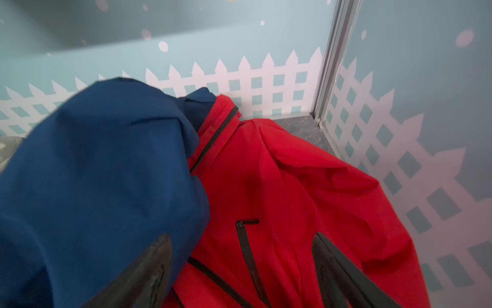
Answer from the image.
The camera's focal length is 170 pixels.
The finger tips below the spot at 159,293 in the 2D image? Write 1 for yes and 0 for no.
0
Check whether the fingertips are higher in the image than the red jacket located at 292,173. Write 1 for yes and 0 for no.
0
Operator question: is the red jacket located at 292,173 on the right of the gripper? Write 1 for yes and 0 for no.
1
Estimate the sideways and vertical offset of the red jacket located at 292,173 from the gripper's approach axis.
right 8.9 centimetres and down 8.6 centimetres
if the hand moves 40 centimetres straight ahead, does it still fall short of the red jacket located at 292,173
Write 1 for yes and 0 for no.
0
